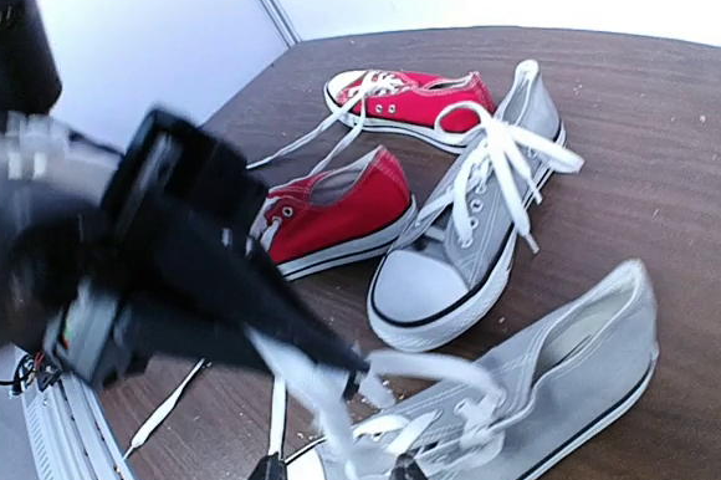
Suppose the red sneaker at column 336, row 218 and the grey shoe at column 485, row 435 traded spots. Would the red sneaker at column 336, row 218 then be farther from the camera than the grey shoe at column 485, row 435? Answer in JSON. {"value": "no"}
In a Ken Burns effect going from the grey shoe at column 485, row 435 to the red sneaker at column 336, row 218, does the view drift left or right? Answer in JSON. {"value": "left"}
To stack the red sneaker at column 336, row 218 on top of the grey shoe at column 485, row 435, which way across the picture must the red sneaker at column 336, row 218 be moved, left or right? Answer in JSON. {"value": "right"}
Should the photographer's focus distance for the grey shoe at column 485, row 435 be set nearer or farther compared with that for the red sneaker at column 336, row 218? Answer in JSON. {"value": "nearer"}
